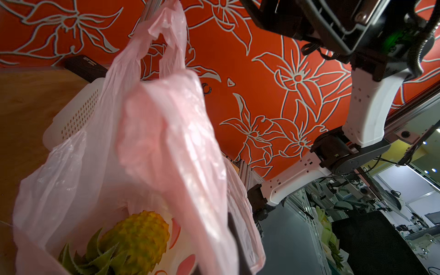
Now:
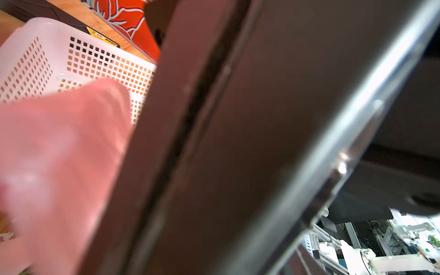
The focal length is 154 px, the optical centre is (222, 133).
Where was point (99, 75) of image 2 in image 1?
hidden
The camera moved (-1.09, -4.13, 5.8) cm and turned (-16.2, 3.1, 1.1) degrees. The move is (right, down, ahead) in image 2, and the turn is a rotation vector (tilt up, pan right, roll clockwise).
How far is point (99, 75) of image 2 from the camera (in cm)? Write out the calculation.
Same point in image 1: hidden, so can't triangulate
Estimated depth: about 39.4 cm
